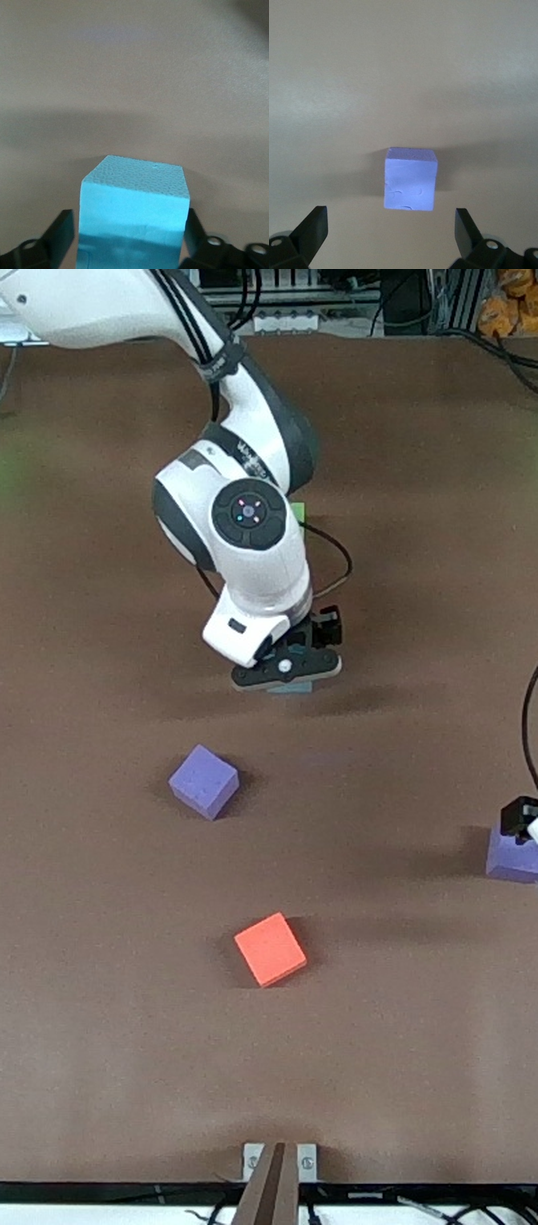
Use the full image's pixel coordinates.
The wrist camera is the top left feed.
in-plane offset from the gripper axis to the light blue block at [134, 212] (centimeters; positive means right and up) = +0.6, +2.5
